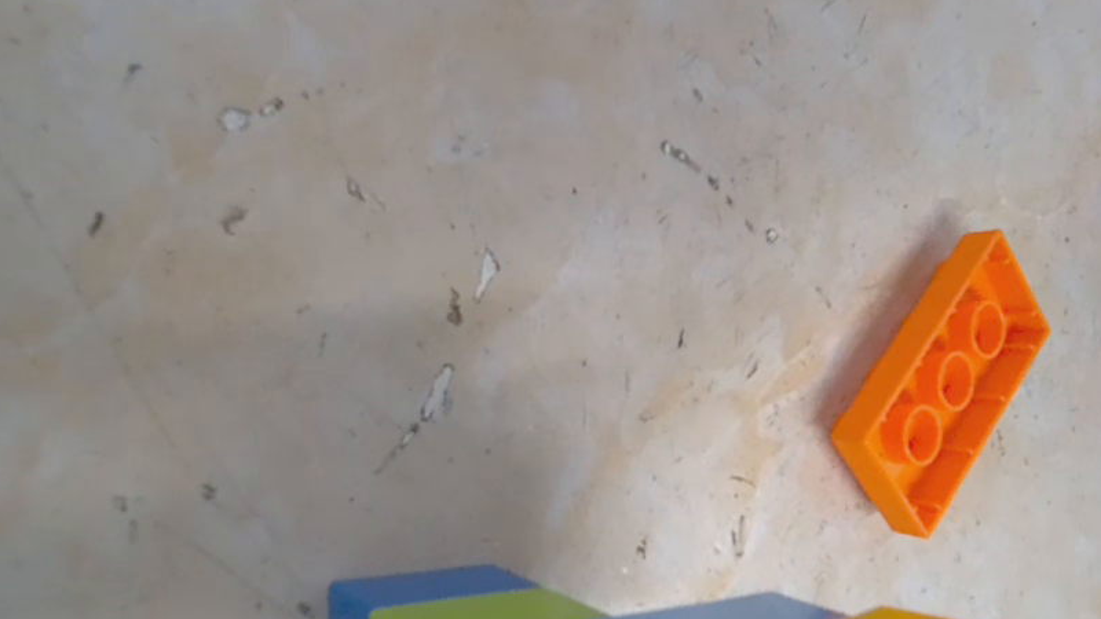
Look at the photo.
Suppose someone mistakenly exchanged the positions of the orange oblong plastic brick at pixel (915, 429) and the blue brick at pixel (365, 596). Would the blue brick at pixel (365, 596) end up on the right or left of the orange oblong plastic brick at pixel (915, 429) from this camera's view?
right
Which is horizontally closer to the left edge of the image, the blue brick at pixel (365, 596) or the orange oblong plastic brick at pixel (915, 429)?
the blue brick
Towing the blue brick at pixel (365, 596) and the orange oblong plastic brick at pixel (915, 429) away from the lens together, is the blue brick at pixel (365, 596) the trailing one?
yes
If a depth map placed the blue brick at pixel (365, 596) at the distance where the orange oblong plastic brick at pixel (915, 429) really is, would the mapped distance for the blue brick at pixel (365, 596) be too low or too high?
too high
